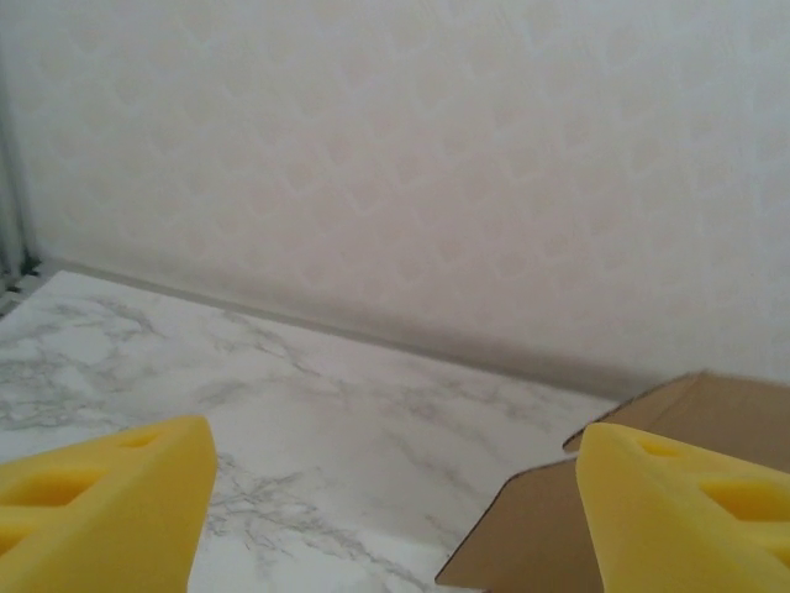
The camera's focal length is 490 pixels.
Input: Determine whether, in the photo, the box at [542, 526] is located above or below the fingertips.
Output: Below.
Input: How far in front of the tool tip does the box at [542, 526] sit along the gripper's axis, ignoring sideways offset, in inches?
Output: 3 inches.
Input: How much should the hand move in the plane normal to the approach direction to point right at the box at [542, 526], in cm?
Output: Right by 7 centimeters; down by 14 centimeters.
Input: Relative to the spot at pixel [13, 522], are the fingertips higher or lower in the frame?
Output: Higher.
